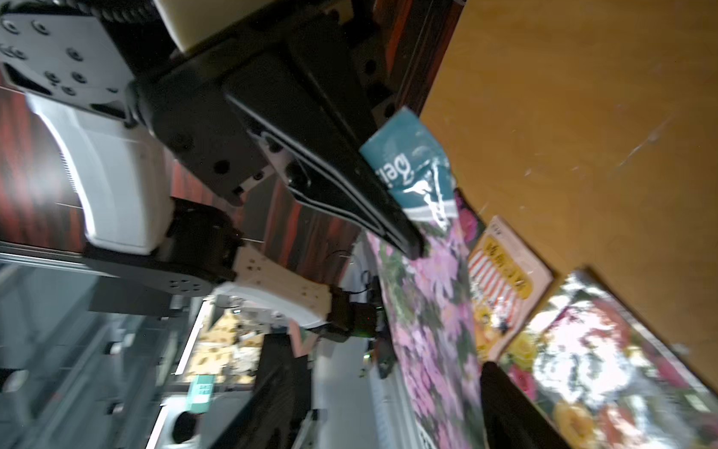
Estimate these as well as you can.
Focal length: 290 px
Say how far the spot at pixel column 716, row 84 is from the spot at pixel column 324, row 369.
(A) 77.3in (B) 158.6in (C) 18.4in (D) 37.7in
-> D
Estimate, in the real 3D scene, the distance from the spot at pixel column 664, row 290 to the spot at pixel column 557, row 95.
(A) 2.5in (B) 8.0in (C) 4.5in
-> B
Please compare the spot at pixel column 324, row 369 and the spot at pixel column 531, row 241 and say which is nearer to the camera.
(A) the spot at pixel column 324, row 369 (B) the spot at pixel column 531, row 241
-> B
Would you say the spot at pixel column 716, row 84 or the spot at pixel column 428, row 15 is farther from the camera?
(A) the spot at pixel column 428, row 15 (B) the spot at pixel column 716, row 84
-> A
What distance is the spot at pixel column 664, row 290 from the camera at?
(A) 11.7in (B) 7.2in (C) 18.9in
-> B
